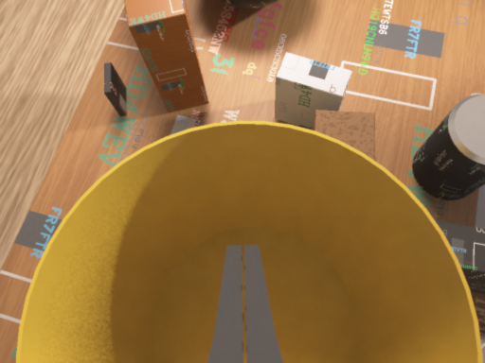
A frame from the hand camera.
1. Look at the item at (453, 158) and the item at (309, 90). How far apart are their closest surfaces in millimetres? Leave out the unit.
98
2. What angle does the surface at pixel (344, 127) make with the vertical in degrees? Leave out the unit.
90
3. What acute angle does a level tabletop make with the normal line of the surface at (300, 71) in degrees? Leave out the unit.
90
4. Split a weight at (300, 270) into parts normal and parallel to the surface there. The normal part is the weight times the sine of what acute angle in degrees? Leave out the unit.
90
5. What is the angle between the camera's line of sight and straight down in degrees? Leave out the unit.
20
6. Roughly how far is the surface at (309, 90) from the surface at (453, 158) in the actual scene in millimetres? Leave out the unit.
153
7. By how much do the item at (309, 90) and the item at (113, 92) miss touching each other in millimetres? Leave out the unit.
188
